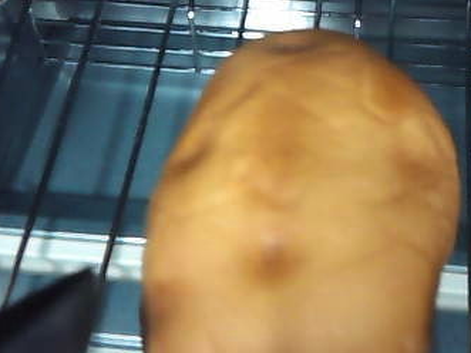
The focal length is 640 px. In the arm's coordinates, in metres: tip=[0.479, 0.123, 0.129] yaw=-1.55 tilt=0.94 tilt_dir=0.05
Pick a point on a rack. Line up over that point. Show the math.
Rack: at (320, 3)
Where the gripper would land: (316, 281)
Error right in the image: about -0.001 m
Error up in the image: about 0.149 m
Image right, in the arm's axes = (cos(yaw), sin(yaw)) = (cos(-1.55), sin(-1.55)) = (0.021, -1.000)
Image up, in the arm's axes = (-sin(yaw), cos(yaw)) = (1.000, 0.021)
Move = error right * image right + error up * image up = -0.001 * (0.021, -1.000) + 0.149 * (1.000, 0.021) = (0.149, 0.004) m
New position = tip + move = (0.479, 0.123) + (0.149, 0.004) = (0.628, 0.127) m
Distance to move = sqrt(0.149^2 + 0.004^2) = 0.149 m
Lined up already (within 0.02 m)? 0.149 >= 0.02, so no
